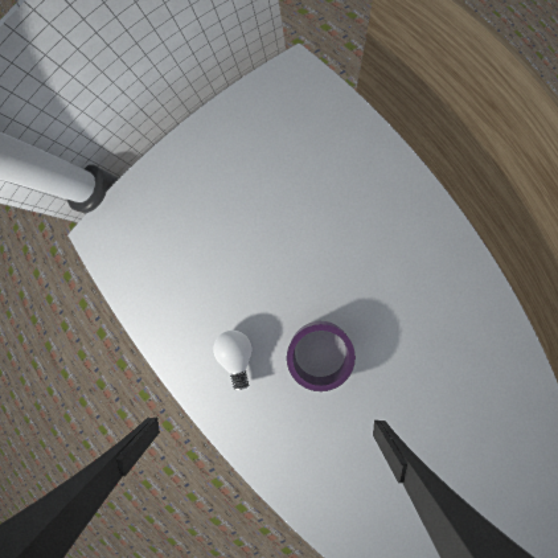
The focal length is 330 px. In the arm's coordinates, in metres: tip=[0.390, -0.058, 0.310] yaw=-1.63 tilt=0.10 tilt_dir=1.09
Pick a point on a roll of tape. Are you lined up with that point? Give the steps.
Roll of tape: at (325, 380)
Going straight down, the gripper lands at: (297, 338)
Gap right in the picture ≈ 0.040 m
Gap up in the picture ≈ -0.064 m
Picture right, in the arm's axes = (cos(yaw), sin(yaw)) = (cos(-1.63), sin(-1.63)) = (-0.059, -0.998)
Picture up, in the arm's axes = (-sin(yaw), cos(yaw)) = (0.998, -0.059)
Move = gap right * picture right + gap up * picture up = 0.040 * (-0.059, -0.998) + (-0.064) * (0.998, -0.059) = (-0.066, -0.036) m
Goal = tip + move = (0.390, -0.058) + (-0.066, -0.036) = (0.324, -0.094) m
Distance to move = sqrt((-0.066)^2 + (-0.036)^2) = 0.075 m
Lined up (within 0.02 m)? 0.075 >= 0.02, so no
